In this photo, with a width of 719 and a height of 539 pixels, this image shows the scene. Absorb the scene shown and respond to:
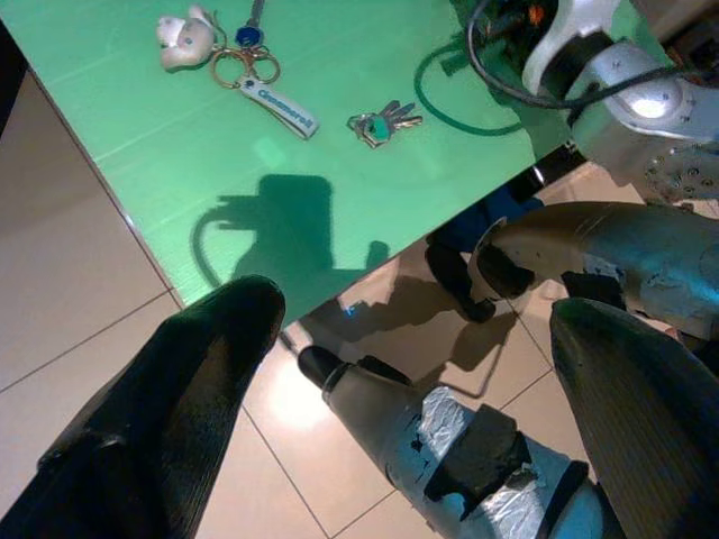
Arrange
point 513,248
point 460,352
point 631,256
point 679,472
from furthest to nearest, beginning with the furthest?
point 460,352, point 513,248, point 631,256, point 679,472

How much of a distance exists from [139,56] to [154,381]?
1.060ft

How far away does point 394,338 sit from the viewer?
0.838 metres

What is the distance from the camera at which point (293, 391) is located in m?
0.785

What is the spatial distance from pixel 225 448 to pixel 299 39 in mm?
328

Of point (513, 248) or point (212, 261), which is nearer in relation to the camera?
point (212, 261)

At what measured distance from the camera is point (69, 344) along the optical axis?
74.0 centimetres

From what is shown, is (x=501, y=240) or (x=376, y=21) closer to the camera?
(x=376, y=21)

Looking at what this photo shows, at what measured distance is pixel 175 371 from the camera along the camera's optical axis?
66 millimetres

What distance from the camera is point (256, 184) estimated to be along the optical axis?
1.035 ft

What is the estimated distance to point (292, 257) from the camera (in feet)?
1.032

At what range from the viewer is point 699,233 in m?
0.291

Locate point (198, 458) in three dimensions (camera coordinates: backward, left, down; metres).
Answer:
(-0.071, 0.026, 0.029)

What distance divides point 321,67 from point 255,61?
4.9 centimetres

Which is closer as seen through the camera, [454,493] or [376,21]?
[454,493]

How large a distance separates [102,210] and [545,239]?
2.335 ft

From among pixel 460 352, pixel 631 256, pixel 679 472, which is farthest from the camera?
pixel 460 352

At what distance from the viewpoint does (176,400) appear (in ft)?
0.207

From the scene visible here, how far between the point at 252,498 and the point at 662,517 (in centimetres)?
80.3

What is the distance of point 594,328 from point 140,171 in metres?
0.300

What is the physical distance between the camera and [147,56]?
0.311m

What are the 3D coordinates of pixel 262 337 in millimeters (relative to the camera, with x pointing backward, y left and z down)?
(-95, 21, 13)

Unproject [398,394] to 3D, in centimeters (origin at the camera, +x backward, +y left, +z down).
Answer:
(-37.9, -2.9, 10.1)
